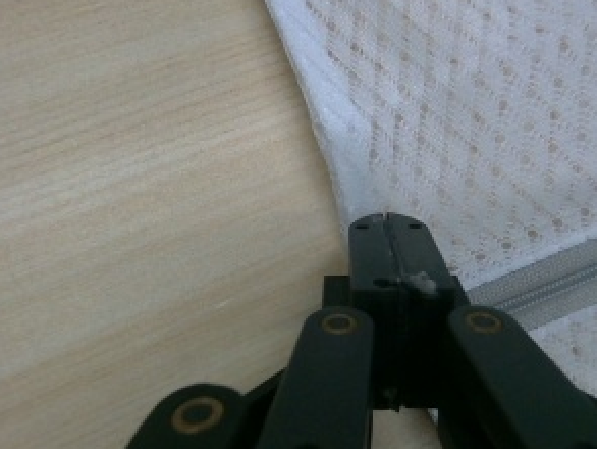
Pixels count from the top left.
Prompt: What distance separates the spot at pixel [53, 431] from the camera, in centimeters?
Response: 10.2 centimeters

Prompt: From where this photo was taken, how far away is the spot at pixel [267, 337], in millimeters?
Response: 109 millimeters

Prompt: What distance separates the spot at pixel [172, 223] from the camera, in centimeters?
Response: 11.0 centimeters

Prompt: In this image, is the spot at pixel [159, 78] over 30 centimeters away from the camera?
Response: no

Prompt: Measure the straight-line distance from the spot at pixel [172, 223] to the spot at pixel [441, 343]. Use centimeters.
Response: 6.9 centimeters

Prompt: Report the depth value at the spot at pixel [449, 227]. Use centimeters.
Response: 10.7 centimeters

